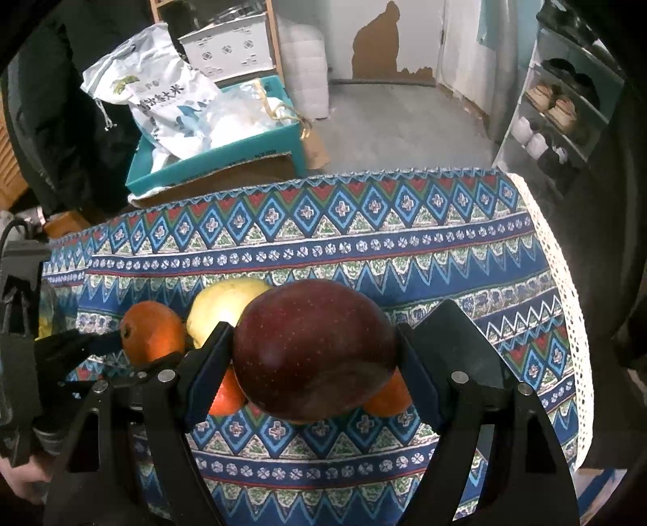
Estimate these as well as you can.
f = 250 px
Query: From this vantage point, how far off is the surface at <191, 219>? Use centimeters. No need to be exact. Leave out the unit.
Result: 26
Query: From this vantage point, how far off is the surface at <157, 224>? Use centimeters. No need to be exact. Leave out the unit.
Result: 26
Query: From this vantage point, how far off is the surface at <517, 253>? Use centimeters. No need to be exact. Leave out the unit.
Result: 21
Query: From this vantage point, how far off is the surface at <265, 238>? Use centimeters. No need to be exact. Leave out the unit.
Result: 25
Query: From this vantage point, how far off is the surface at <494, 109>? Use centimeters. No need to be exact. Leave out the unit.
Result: 79
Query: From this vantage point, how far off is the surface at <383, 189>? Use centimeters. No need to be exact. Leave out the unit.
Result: 25
